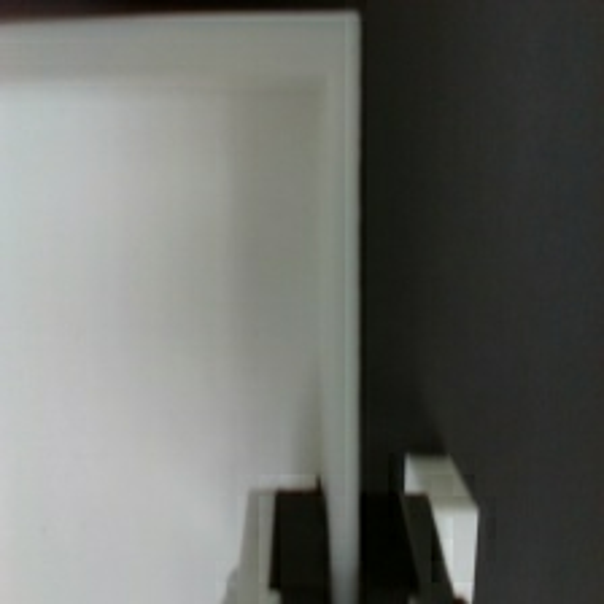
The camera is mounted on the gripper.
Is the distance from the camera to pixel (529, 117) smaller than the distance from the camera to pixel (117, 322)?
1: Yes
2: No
2: No
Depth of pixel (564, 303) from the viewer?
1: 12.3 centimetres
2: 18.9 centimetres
2: 18.9 centimetres
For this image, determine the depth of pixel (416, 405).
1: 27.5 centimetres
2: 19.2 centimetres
2: 19.2 centimetres
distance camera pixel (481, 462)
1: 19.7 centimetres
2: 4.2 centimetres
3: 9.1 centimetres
1: 19.7 centimetres
